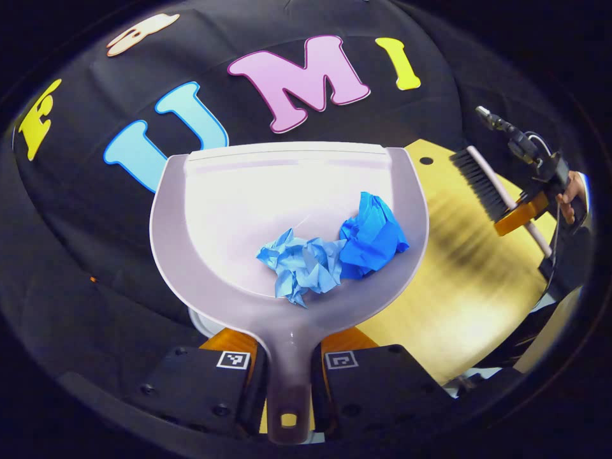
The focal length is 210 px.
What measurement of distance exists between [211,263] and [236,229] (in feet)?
0.098

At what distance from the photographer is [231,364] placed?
2.26 inches

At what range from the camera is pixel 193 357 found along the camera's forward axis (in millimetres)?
57

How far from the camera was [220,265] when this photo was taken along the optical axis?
12.0 centimetres

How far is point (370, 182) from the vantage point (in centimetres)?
13.3

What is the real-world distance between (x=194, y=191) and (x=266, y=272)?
0.260 ft

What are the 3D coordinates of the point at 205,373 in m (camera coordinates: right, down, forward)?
(-0.035, 0.059, 0.049)

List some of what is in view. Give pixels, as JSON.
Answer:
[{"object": "broom", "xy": [479, 188]}, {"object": "grey dustpan", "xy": [237, 210]}, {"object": "light blue paper ball", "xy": [301, 261]}]

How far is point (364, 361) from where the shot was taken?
0.205ft

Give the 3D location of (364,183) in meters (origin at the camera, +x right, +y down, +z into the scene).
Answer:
(0.040, -0.035, 0.133)

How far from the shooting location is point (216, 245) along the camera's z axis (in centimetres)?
12.1

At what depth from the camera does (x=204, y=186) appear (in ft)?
0.402

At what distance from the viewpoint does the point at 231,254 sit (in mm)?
122

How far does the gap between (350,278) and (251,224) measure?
73mm
